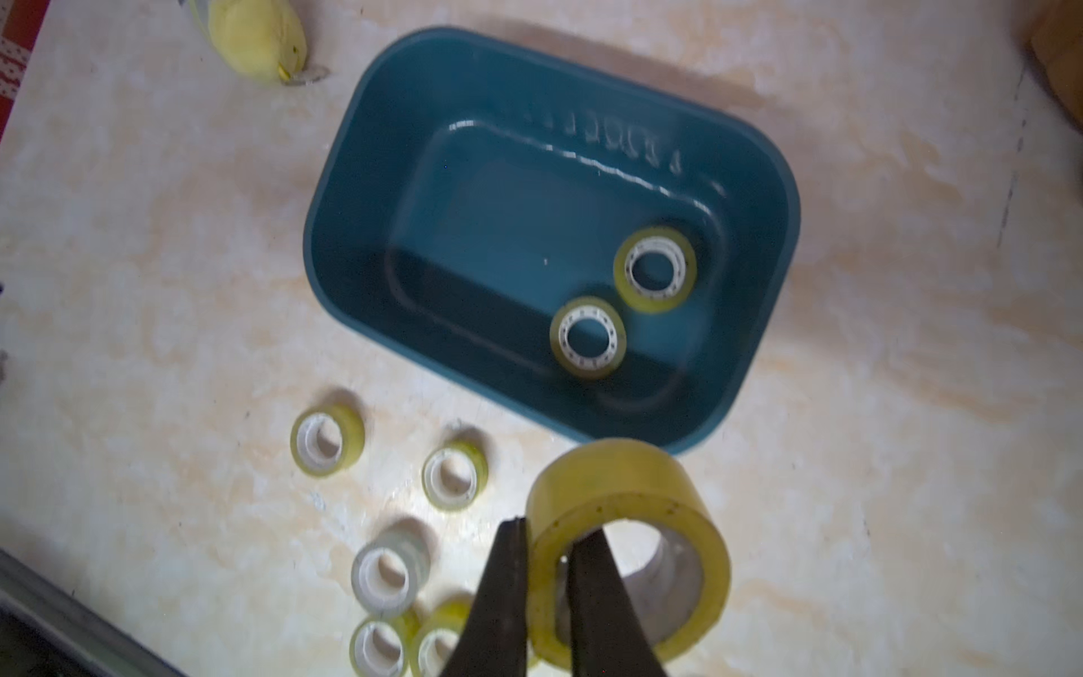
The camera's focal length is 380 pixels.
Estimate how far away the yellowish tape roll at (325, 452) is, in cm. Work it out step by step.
Actual span ≈ 5.1 cm
Edge pixels: (291, 447), (364, 434)
Span in the image = √((364 - 291)² + (447 - 434)²) = 74 px
Depth = focal length · actual span / span in the image = 380 · 5.1 / 74 = 26.2 cm
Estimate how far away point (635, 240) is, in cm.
23.5
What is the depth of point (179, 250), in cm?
31.0
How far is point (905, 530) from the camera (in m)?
0.22
